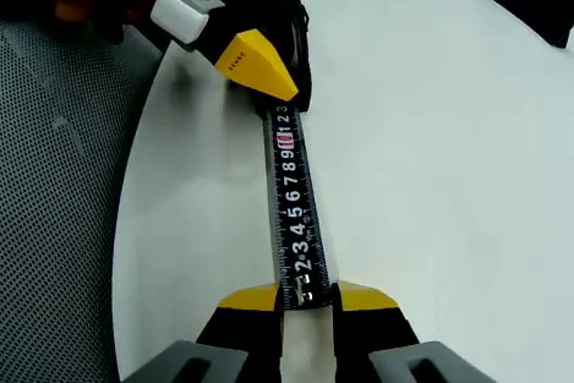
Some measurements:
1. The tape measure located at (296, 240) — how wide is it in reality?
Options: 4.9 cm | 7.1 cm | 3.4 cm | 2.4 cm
2.4 cm
